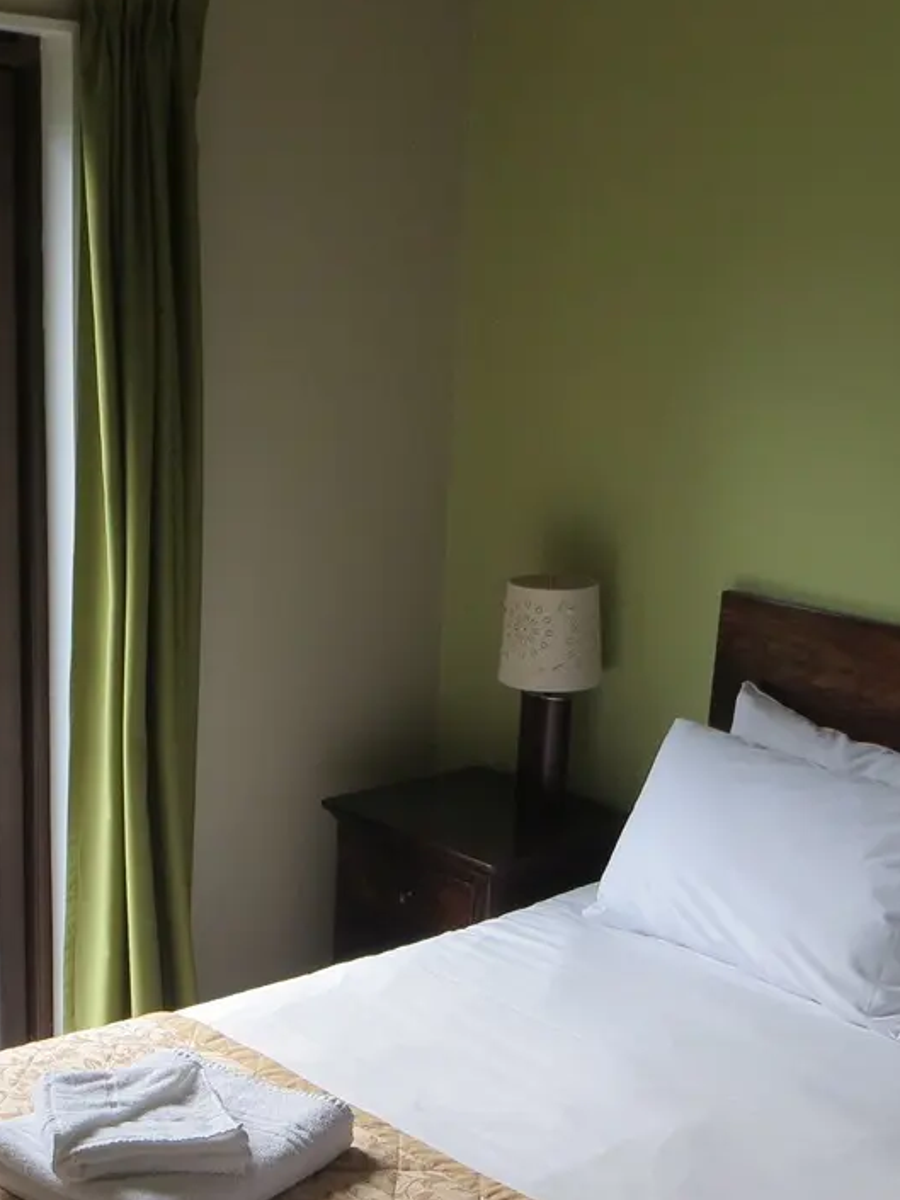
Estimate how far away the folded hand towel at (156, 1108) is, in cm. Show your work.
Edges: (44, 1129), (236, 1119)
Actual span ≈ 23.2 cm
Span in the image = sqrt((236 - 44)^2 + (1129 - 1119)^2) = 192 px
Focal length ≈ 1720 px
Depth = focal length * actual span / span in the image = 1720 * 23.2 / 192 = 207.8 cm
